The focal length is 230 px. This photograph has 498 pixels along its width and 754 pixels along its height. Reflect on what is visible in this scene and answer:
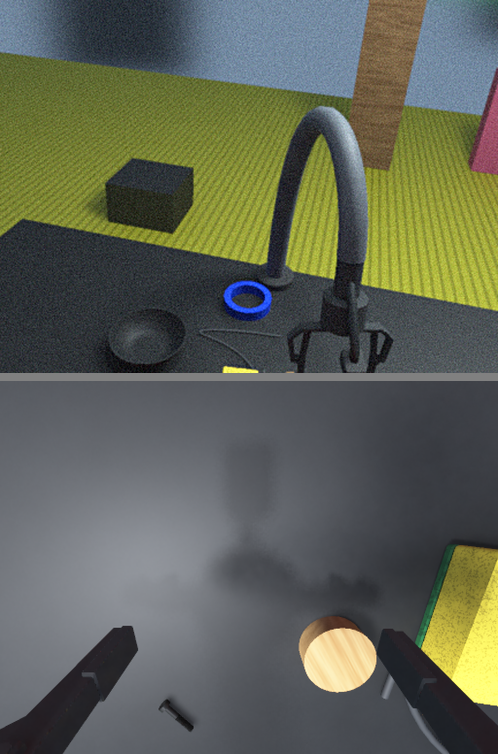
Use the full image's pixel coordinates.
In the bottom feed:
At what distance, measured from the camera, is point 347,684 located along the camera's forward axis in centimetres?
16.4

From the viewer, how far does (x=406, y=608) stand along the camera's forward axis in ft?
0.564

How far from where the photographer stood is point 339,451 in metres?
0.151

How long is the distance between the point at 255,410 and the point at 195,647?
0.575ft

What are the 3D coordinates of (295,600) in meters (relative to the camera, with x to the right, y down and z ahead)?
(0.035, 0.025, 0.173)

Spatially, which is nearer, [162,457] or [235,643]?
[162,457]

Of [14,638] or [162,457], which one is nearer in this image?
[162,457]

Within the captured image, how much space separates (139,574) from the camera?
172mm

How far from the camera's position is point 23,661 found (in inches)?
7.46

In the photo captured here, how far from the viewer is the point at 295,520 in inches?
6.34

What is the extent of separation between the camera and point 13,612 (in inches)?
7.12

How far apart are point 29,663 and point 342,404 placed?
1.004ft

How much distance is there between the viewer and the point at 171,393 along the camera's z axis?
0.147m

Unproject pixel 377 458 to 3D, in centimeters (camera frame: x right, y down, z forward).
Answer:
(8.5, -7.2, 15.1)

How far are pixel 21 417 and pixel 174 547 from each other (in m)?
0.129

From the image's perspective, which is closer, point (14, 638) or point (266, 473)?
point (266, 473)

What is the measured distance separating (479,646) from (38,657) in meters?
0.315
